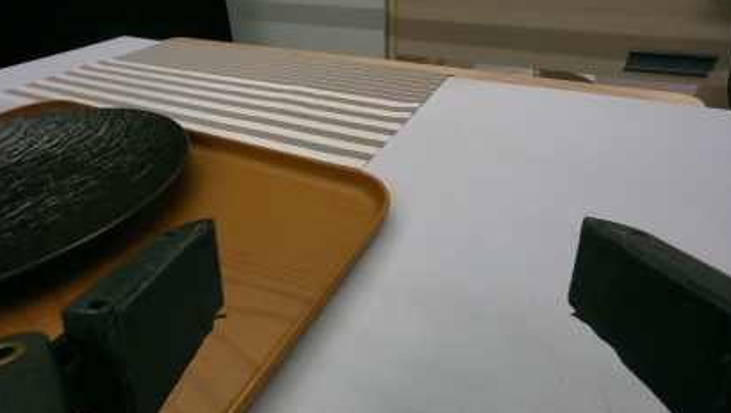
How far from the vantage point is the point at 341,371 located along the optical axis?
154 millimetres

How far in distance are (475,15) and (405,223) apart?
4.300 ft

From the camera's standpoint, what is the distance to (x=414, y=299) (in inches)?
7.16

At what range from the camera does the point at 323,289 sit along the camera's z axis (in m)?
0.170

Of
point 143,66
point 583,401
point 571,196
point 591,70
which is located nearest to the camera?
point 583,401

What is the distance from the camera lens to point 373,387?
0.148 meters

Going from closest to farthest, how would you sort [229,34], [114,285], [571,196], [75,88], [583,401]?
[114,285] → [583,401] → [571,196] → [75,88] → [229,34]

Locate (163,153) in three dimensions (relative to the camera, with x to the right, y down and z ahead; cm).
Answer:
(-14.2, -3.7, 26.9)

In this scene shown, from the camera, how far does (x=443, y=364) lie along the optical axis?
155 mm

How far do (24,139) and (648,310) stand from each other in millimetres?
418

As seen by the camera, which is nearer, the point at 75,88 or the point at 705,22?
the point at 75,88

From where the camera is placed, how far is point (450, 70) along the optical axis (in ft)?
1.583

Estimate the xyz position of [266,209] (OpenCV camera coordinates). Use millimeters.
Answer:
(-61, 2, 238)

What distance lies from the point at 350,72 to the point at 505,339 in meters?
0.364

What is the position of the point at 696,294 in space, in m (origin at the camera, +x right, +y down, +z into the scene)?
(0.056, 0.015, 0.065)

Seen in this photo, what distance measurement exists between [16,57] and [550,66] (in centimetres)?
147.5

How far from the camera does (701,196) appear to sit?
0.244m

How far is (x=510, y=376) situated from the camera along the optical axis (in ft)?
0.494

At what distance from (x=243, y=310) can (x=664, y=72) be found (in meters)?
1.442

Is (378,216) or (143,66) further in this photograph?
(143,66)

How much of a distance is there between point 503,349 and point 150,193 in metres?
0.209

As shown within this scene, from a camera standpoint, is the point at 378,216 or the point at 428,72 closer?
the point at 378,216

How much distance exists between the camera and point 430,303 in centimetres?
18.0
